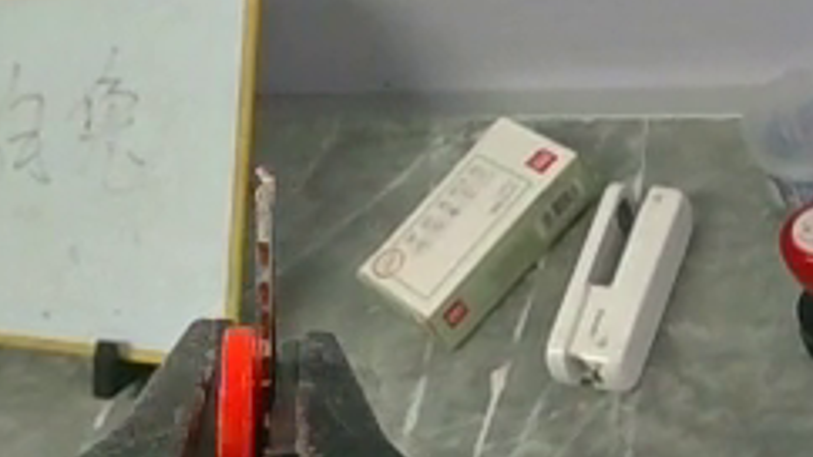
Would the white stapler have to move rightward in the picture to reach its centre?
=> no
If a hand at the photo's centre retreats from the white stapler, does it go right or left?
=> left
